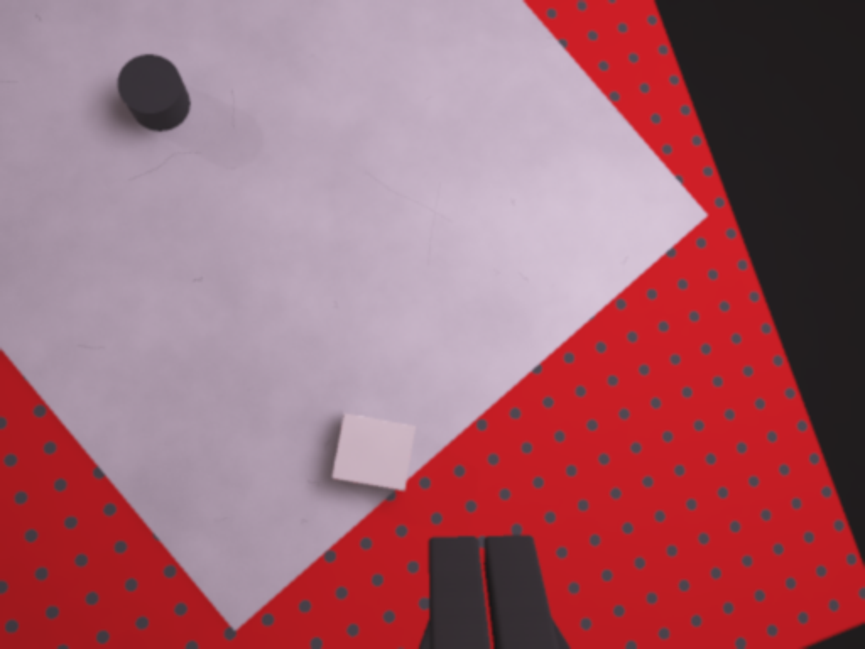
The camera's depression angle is 80 degrees.
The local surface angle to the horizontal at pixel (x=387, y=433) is 0 degrees.
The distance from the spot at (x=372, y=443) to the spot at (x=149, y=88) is 21 cm.
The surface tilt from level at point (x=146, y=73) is 0 degrees.
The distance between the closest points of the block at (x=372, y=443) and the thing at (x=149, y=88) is 18 cm.
